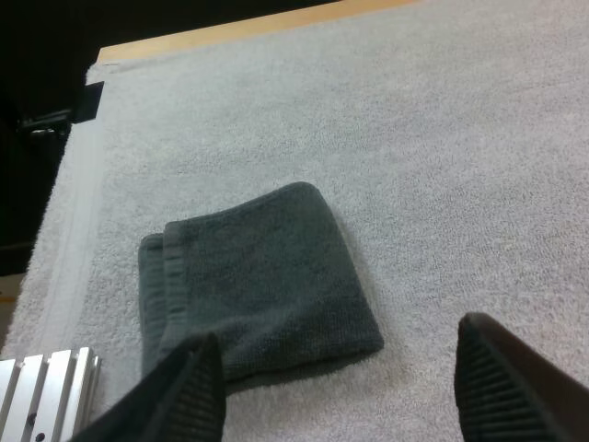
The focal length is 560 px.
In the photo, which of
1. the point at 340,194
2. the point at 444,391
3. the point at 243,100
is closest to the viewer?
the point at 444,391

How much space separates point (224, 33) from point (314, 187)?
28.8 cm

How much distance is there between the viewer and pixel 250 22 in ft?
1.974

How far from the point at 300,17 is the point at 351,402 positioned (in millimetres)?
424

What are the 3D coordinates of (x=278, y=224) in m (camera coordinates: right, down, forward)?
(-0.019, -0.005, 0.369)

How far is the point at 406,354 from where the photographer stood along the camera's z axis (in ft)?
1.066

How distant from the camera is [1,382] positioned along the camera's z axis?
0.324 meters

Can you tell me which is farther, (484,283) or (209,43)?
(209,43)

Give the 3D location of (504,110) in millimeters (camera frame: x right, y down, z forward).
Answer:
(157, -96, 448)

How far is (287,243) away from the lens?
0.357 m

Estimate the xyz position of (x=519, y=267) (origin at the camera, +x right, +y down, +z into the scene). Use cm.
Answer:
(13.2, 2.2, 35.1)

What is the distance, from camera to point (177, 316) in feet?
1.099

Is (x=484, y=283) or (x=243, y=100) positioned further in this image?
(x=243, y=100)

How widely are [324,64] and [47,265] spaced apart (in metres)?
0.299

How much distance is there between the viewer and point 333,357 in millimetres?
327

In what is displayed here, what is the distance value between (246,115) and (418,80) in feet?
0.505

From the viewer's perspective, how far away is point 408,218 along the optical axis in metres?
0.392

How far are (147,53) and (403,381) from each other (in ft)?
1.488

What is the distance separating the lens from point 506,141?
42.5 cm

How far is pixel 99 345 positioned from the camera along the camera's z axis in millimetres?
358

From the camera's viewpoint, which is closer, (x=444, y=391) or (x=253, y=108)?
(x=444, y=391)

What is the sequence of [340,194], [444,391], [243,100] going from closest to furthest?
[444,391] < [340,194] < [243,100]

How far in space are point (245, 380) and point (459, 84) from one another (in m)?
0.310
